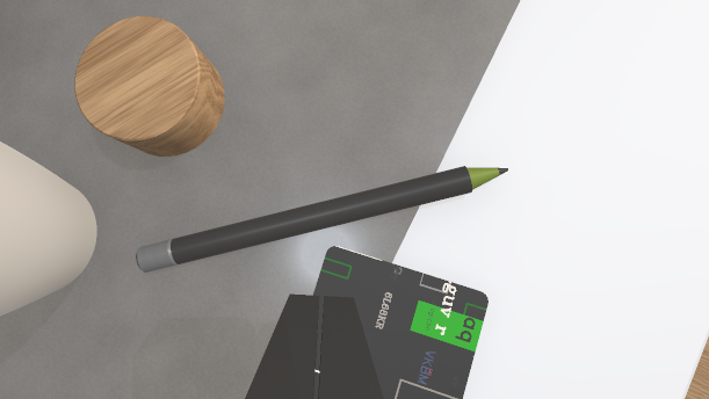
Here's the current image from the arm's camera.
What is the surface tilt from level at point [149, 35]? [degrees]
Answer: roughly 0 degrees
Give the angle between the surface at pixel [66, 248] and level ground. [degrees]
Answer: roughly 79 degrees
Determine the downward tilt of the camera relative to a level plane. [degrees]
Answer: roughly 83 degrees
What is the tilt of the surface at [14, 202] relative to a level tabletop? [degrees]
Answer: roughly 82 degrees
